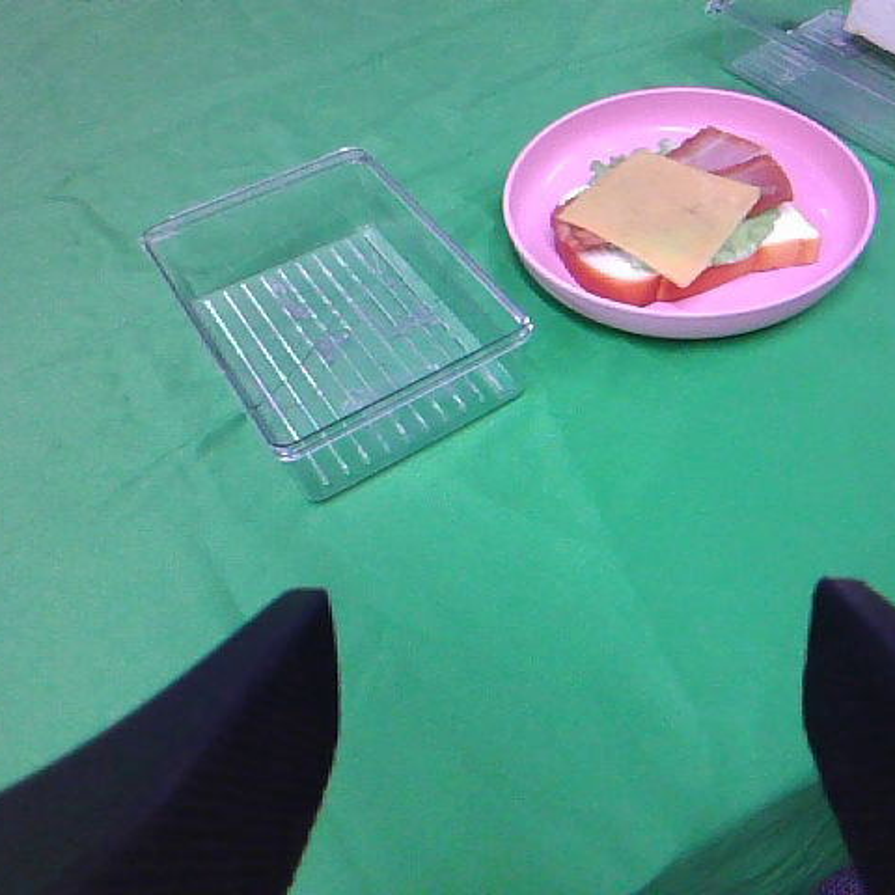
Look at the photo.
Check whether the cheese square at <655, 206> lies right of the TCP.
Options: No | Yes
Yes
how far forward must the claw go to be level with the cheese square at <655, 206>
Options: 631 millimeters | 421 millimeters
421 millimeters
